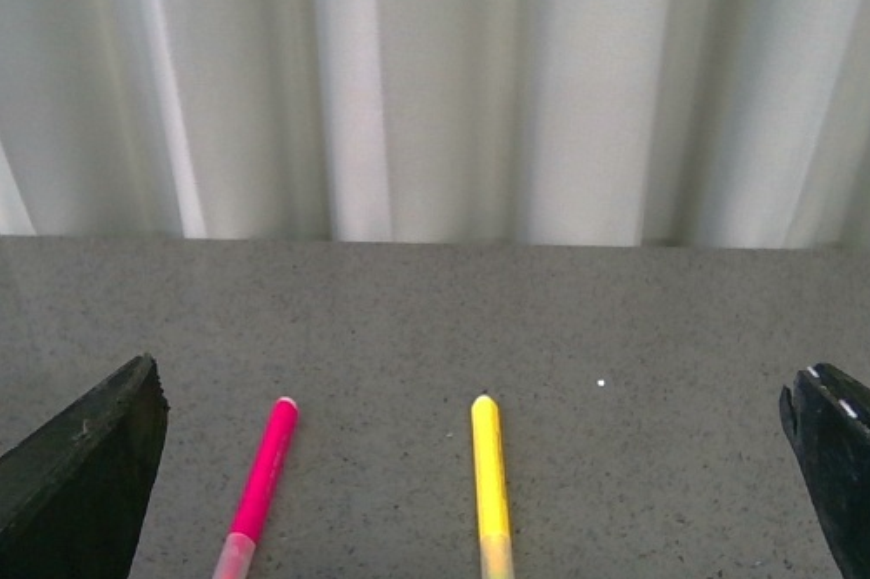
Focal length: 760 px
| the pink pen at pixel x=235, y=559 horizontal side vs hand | left |
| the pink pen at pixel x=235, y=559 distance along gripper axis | 16 centimetres |
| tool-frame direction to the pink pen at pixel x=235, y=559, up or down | down |
